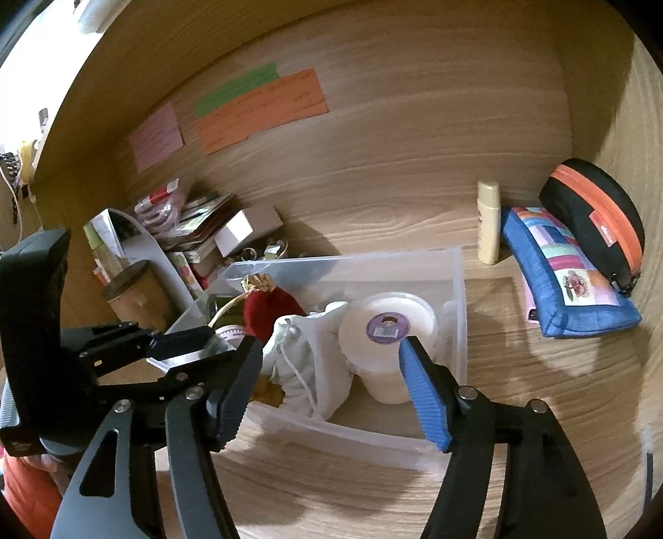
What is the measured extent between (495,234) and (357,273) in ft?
0.560

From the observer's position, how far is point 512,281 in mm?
250

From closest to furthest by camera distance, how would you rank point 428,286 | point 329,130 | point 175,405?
1. point 175,405
2. point 428,286
3. point 329,130

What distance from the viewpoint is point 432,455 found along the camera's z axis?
0.295ft

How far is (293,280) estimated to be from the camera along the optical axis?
0.282 m

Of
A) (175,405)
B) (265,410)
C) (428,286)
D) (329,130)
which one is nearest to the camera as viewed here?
(175,405)

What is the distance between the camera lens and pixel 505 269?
27.0 cm

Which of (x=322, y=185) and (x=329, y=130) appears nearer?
(x=329, y=130)

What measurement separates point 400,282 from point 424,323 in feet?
0.267

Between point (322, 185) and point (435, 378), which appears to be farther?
point (322, 185)

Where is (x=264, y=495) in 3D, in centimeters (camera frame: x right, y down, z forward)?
(-5.0, 16.6, 13.4)

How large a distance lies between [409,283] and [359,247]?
15.0 cm

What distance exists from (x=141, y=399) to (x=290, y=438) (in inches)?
4.94

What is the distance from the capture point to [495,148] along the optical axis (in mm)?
244

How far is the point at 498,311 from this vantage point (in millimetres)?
224

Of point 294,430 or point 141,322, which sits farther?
point 141,322

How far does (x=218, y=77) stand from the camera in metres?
0.267

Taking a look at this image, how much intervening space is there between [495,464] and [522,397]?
59 millimetres

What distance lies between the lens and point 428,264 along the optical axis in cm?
21.3

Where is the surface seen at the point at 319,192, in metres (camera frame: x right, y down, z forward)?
(-0.017, -0.104, 0.343)

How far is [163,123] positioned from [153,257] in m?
0.230

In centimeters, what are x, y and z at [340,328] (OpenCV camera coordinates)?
(0.6, 4.0, 17.5)

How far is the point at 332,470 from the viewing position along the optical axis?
0.479 feet
